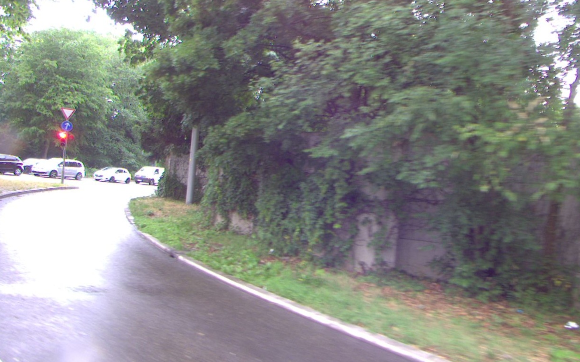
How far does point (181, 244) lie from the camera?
11.9m

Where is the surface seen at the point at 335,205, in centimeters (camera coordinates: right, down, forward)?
(98, 51, 986)

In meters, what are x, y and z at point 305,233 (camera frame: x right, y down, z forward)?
(0.36, 1.10, 10.11)

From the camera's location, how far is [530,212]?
766 centimetres

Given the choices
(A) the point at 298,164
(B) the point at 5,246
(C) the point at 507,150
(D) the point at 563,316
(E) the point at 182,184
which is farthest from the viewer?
(E) the point at 182,184

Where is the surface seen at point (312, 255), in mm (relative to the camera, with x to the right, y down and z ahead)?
(530, 1634, 10529)

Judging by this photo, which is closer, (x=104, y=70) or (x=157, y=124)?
(x=157, y=124)

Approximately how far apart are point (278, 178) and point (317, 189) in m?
1.29

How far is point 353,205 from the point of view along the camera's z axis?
33.2ft

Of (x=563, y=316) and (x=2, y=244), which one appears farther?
(x=2, y=244)

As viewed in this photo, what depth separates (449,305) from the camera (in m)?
7.40

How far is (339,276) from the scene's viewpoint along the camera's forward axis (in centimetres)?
901

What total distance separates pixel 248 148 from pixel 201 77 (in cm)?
167

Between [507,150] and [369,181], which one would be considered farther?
[369,181]

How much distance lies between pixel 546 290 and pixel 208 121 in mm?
8308

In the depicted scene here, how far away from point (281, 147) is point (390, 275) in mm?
3534

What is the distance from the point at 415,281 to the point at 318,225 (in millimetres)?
2290

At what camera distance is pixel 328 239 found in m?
10.3

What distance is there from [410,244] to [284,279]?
3591 mm

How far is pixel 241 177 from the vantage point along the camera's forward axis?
48.2 feet

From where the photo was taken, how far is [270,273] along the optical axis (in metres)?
8.88

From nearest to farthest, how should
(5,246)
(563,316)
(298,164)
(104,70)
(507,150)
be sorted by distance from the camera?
(507,150), (563,316), (5,246), (298,164), (104,70)

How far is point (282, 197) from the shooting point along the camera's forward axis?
1085 centimetres
